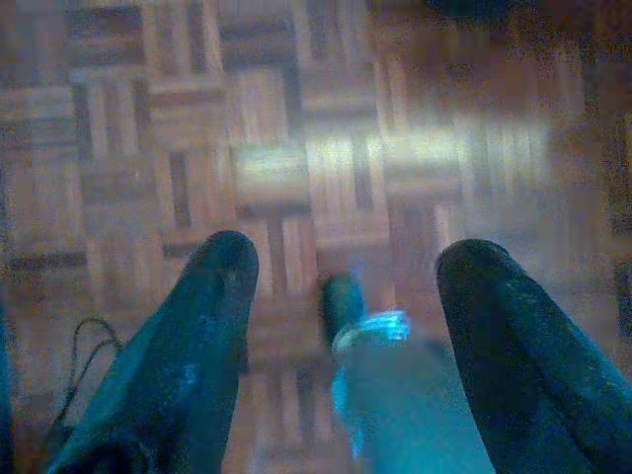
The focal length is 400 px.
<question>What's the z-distance of the spot at pixel <130, 297> from the camera in cm?</question>
<answer>65.7 cm</answer>
<question>Need depth of the spot at pixel <376, 221> from the camera. (in cm)</question>
<answer>65.9 cm</answer>
<question>How far does the spot at pixel <373, 200> sit from the spot at pixel <96, 133> in cm?</question>
<answer>46.4 cm</answer>
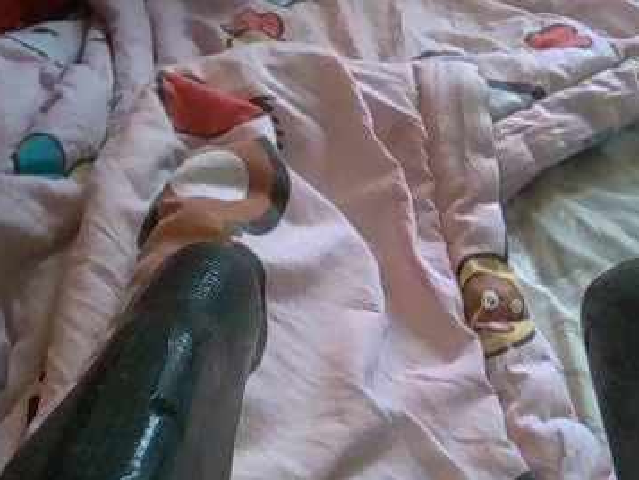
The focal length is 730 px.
<question>What's the z-distance of the spot at pixel <31, 111> from the camera in cm?</question>
<answer>46.3 cm</answer>
<question>Need depth of the spot at pixel <514, 373> from the camera. (in cm)</question>
<answer>41.3 cm</answer>
<question>How far does the spot at pixel <400, 212> sit from the spot at pixel <351, 264> in cm?</question>
<answer>6.4 cm</answer>
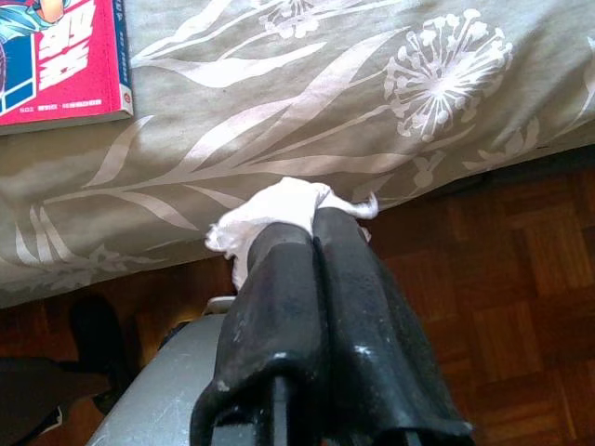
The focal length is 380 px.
<question>What's the z-distance of the spot at pixel <138, 32> from the camera in cm?</question>
<answer>22.5 cm</answer>
<question>Need depth of the spot at pixel <561, 398> from the camera. (in cm)</question>
<answer>75.6 cm</answer>
<question>How far does the spot at pixel <68, 81> sit from the spot at pixel <294, 124> in cm?</question>
<answer>13.3 cm</answer>
